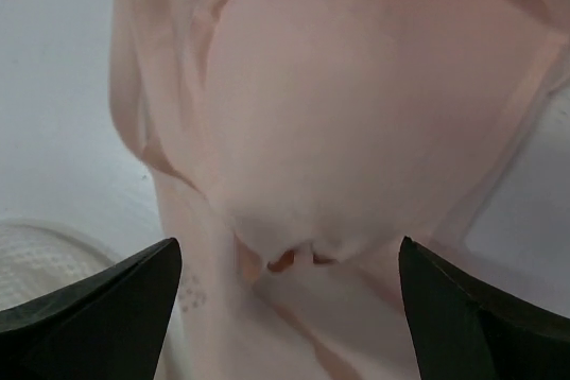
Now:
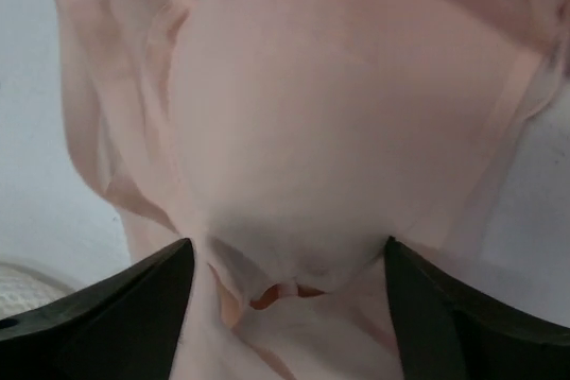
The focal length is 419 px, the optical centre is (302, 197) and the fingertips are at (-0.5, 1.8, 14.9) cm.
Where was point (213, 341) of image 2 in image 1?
[233, 293]
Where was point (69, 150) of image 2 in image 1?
[111, 110]
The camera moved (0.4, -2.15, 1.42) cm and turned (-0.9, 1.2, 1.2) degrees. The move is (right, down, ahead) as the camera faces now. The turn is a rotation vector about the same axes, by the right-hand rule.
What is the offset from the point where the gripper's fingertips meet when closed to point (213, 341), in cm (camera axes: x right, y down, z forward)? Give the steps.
In image 1: (233, 293)
Lens distortion: small
Corrected for the turn = (233, 293) rotated by (0.9, -1.2, -1.2) degrees = (226, 288)
Parallax in y = 288 - 341 = -53 px
Pixels from centre = 288 - 197 = 91 px
Depth = (focal length * move down - pixels from centre * move ahead) / parallax = (419 * (-2.15) - 91 * 1.42) / (-53) = (-900.85 - 129.22) / (-53) = -1030.07 / (-53) = 19.4 cm
Right of the camera = (x - centre x) * depth / focal length = (213 - 302) * 19.4 / 419 = -4.1 cm
Down from the camera = (y - centre y) * depth / focal length = (341 - 197) * 19.4 / 419 = 6.7 cm
Offset = (right, down, depth) - fingertips = (-4.1, 6.7, 19.4) - (-0.5, 1.8, 14.9) = (-3.6, 4.9, 4.5) cm
Would the fingertips close on that exact spot? no
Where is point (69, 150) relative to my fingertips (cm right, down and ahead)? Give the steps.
In image 1: (111, 110)
Lens distortion: small
Corrected for the turn = (111, 110) rotated by (0.9, -1.2, -1.2) degrees = (98, 106)
Parallax in y = 106 - 150 = -44 px
Pixels from centre = 106 - 197 = -91 px
Depth = (focal length * move down - pixels from centre * move ahead) / parallax = (419 * (-2.15) - (-91) * 1.42) / (-44) = (-900.85 - (-129.22)) / (-44) = -771.63 / (-44) = 17.5 cm
Right of the camera = (x - centre x) * depth / focal length = (69 - 302) * 17.5 / 419 = -9.7 cm
Down from the camera = (y - centre y) * depth / focal length = (150 - 197) * 17.5 / 419 = -2.0 cm
Offset = (right, down, depth) - fingertips = (-9.7, -2.0, 17.5) - (-0.5, 1.8, 14.9) = (-9.2, -3.8, 2.6) cm
Would the fingertips close on that exact spot? no
